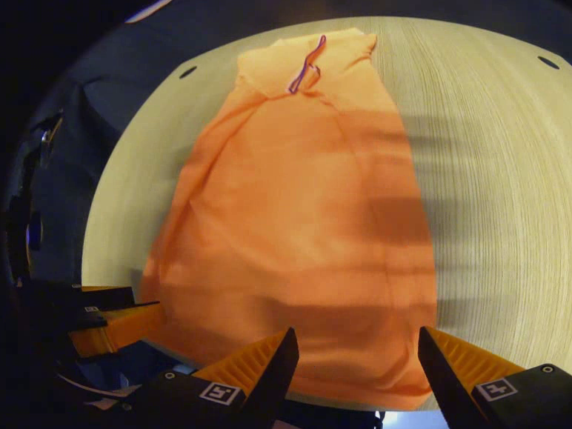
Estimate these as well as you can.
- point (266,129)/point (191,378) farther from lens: point (266,129)
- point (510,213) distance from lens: 0.121m
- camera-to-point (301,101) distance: 0.230m
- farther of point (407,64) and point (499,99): point (407,64)
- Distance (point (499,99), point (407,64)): 0.125m
